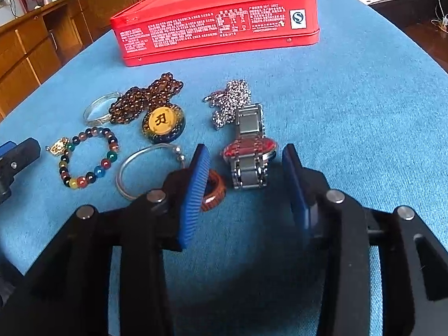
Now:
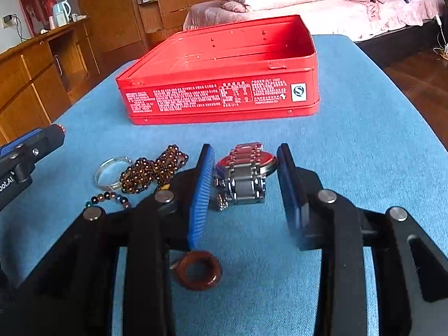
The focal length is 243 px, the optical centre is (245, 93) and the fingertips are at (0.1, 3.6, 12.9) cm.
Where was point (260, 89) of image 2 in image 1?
[258, 16]
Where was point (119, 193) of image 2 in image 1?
[108, 126]
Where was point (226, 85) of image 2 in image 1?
[223, 13]
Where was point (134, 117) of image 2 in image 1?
[127, 58]
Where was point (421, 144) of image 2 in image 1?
[428, 70]
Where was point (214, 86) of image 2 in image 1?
[210, 15]
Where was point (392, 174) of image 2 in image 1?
[402, 92]
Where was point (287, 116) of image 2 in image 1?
[286, 46]
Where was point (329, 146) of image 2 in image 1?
[331, 69]
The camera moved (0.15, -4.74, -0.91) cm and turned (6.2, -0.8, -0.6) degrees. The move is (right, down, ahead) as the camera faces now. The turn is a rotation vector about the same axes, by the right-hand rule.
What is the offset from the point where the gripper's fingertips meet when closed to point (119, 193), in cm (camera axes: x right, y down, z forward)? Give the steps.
Match in image 1: (108, 126)
Lens distortion: too large to triangulate
Depth ≈ 19.2 cm
Right of the camera ≈ -11.8 cm
Down from the camera ≈ 9.5 cm
From the fingertips = (right, down, depth) − fingertips = (-11.8, 9.5, 19.2) − (0.1, 3.6, 12.9) = (-11.9, 5.9, 6.3) cm
If I closed now, would that point be between the fingertips? no
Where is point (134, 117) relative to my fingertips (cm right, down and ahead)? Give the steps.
Match in image 1: (127, 58)
Lens distortion: too large to triangulate
Depth ≈ 29.5 cm
Right of the camera ≈ -14.7 cm
Down from the camera ≈ 3.2 cm
From the fingertips = (right, down, depth) − fingertips = (-14.7, 3.2, 29.5) − (0.1, 3.6, 12.9) = (-14.8, -0.4, 16.6) cm
If I closed now, would that point be between the fingertips? no
